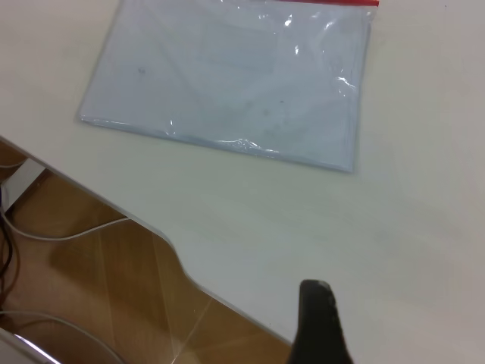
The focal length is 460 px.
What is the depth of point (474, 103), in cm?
55.6
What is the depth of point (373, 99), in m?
0.55
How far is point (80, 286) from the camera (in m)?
1.23
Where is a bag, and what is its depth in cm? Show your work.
Pixel: (236, 76)
Opposite edges: (103, 46), (360, 85)
Apparent span = sqrt((360 - 103)^2 + (85 - 46)^2) = 260 px
Real span: about 31.3 cm
Distance from the camera = focal length * real span / apparent span = 460 * 31.3 / 260 = 55.4 cm
